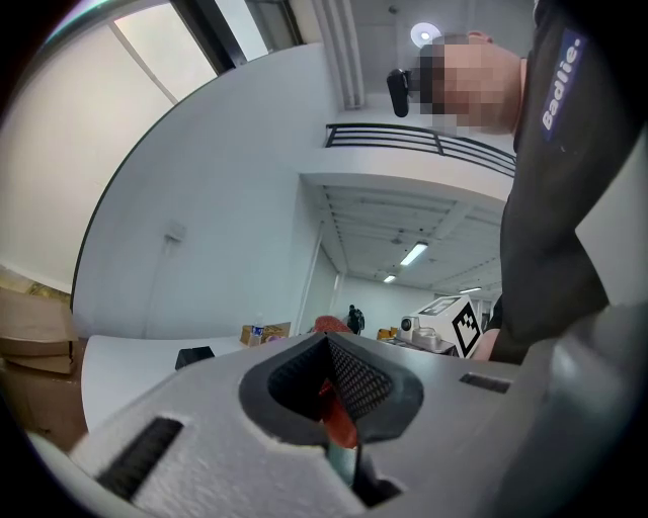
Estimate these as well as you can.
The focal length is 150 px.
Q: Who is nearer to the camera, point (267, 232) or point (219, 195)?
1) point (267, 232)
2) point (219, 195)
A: 2) point (219, 195)
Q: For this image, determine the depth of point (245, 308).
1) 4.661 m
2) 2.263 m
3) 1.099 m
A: 3) 1.099 m
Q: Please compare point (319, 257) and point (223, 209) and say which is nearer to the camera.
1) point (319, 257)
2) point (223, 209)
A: 2) point (223, 209)
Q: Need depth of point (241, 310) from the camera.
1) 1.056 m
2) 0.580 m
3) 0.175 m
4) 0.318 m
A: 1) 1.056 m
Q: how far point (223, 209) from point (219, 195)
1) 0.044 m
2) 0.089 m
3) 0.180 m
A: 2) 0.089 m
